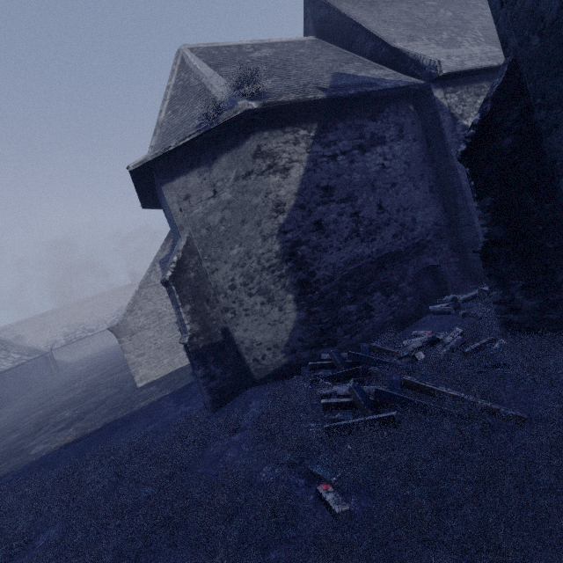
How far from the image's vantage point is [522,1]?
384cm

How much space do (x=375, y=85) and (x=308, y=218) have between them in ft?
14.9

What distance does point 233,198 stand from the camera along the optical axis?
780 cm

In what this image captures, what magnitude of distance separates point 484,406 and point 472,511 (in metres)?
1.86

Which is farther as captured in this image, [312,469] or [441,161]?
[441,161]

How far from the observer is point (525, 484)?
9.41ft

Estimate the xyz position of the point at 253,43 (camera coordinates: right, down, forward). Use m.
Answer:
(-1.08, -9.29, 10.98)

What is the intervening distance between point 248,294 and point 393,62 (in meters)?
9.24

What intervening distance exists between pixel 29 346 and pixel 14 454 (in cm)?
3039

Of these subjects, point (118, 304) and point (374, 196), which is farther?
point (118, 304)

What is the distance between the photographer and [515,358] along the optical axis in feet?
16.2

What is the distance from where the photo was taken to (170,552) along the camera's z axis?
412 cm

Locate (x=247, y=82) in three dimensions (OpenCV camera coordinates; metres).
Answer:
(-0.83, -4.86, 6.86)

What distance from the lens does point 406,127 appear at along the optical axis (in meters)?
9.25

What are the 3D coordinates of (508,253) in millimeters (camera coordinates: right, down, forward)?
(4218, -516, 5242)

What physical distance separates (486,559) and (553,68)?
5.73m

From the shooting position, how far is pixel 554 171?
14.3ft

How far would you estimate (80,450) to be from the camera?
8938mm

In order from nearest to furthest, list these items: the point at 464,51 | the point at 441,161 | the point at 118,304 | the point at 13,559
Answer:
the point at 13,559 < the point at 441,161 < the point at 464,51 < the point at 118,304

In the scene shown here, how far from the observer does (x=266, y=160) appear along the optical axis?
290 inches

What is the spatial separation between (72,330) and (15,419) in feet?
103

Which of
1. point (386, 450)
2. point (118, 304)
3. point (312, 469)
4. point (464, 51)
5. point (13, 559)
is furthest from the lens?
point (118, 304)

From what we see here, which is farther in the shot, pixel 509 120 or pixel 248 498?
pixel 509 120
